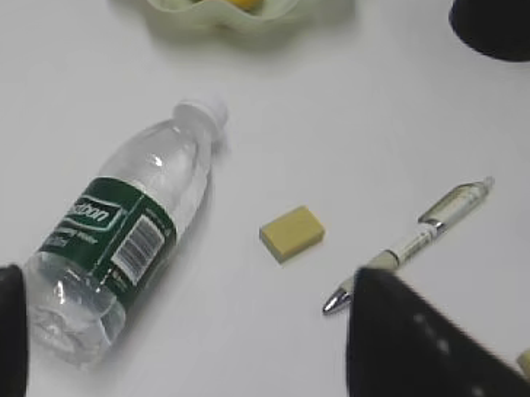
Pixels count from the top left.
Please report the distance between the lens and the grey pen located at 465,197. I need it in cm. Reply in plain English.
The depth of the grey pen located at 465,197 is 44.1 cm.
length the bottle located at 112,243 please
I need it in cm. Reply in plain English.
The length of the bottle located at 112,243 is about 17.1 cm.
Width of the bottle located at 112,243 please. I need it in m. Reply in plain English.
A gripper closing on the bottle located at 112,243 needs an opening of about 0.056 m.
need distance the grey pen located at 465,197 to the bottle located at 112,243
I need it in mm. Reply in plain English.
A straight line from the grey pen located at 465,197 to the bottle located at 112,243 would be 226 mm long.
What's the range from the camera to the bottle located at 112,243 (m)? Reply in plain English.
Looking through the camera, the bottle located at 112,243 is about 0.358 m away.
